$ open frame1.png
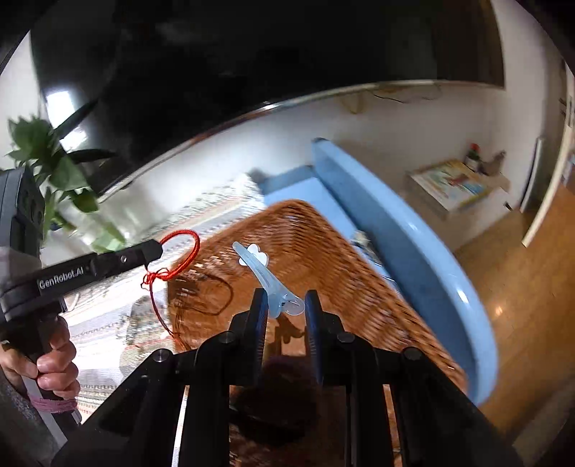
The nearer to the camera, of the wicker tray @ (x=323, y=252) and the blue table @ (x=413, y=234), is the blue table.
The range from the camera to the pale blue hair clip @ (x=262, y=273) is 14.5cm.
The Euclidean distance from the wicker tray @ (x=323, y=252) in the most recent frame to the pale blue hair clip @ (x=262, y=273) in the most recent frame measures 10.4cm.
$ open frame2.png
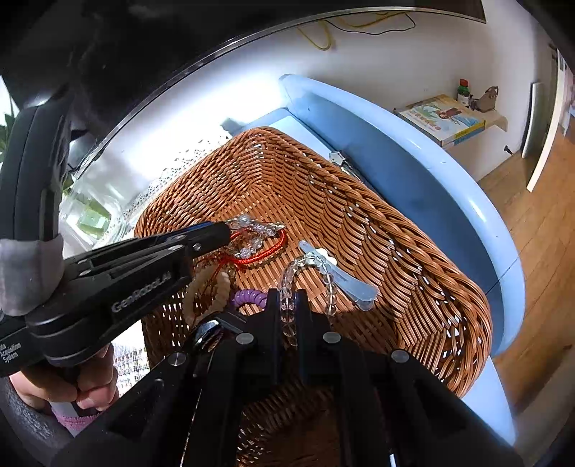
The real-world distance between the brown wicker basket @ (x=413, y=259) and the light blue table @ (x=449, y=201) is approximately 4.3cm.
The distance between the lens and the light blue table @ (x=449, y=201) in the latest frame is 10.3cm.
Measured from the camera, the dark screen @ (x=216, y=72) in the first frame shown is 20.2cm away.
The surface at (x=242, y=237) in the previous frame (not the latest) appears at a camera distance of 26.5cm.
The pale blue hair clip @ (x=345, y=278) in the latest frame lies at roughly 14.9cm from the camera.
